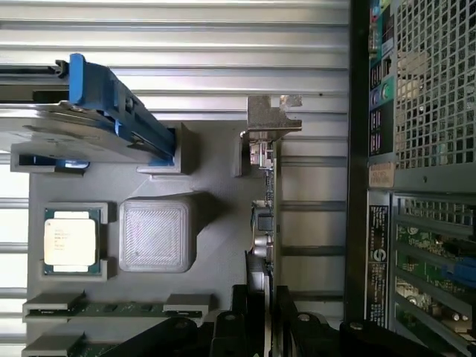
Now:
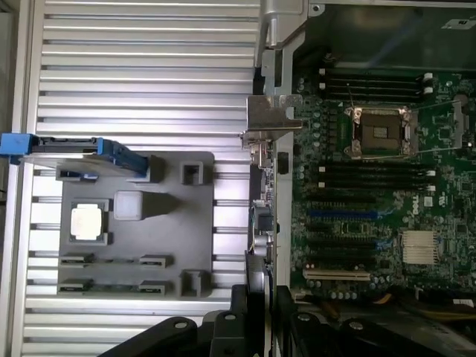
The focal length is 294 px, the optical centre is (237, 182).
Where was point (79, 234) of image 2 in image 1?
[60, 263]
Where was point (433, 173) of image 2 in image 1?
out of view
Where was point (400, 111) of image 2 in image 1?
out of view
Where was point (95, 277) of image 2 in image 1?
[89, 331]
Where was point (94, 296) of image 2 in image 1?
out of view
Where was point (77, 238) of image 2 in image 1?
[56, 269]
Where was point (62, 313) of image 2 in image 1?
out of view
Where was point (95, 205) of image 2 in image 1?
[85, 214]
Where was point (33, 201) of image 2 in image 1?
out of view
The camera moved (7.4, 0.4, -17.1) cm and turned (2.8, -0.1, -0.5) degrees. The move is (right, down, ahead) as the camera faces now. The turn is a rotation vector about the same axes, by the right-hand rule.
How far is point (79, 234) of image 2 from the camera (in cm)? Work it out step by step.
Same point in image 1: (60, 263)
Lens distortion: small
Without the rotation = (60, 263) rotated by (-2.8, 0.1, 0.5) degrees = (57, 277)
Shift in y = 277 - 234 = 43 px
Pixels from centre = 277 - 182 = 95 px
Depth = (focal length * move down - pixels from centre * move ahead) / shift = (294 * 0.4 - 95 * (-17.1)) / 43 = (117.6 - (-1624.5)) / 43 = 1742.1 / 43 = 40.5 cm
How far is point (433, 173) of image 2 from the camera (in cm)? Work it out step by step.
Same point in image 1: out of view, so can't triangulate
Depth by eye ≈ 38.6 cm
